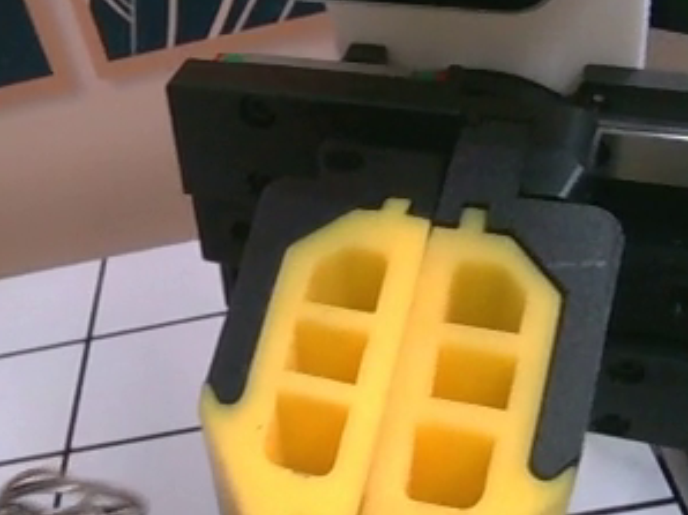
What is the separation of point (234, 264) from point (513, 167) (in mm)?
64

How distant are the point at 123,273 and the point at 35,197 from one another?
132mm

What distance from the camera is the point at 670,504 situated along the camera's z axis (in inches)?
15.96

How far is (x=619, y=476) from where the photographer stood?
0.42m

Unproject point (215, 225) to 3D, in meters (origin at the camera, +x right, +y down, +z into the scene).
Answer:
(-0.025, -0.006, 0.175)

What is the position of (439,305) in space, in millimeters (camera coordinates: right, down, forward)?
(13, 7, 127)

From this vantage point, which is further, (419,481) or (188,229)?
(188,229)

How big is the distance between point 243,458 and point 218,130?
0.207ft

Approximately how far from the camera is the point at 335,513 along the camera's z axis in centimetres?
11.3

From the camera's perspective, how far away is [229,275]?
0.18 metres

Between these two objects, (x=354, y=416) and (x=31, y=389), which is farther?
(x=31, y=389)

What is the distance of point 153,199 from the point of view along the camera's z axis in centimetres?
71.7

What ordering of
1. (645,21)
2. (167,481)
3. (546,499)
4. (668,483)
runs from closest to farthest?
(546,499)
(645,21)
(668,483)
(167,481)

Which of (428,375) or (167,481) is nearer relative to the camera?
(428,375)

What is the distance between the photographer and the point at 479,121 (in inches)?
5.70

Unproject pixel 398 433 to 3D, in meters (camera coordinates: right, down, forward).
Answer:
(0.007, 0.023, 0.119)

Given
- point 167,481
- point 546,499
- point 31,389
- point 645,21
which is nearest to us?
point 546,499

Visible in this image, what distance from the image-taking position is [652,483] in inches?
16.39

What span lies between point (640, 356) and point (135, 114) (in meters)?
0.57

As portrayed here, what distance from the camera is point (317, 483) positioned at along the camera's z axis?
115 millimetres

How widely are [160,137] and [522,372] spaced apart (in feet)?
1.99

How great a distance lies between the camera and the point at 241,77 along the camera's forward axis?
6.13 inches

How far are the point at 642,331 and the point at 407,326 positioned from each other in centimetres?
6.1
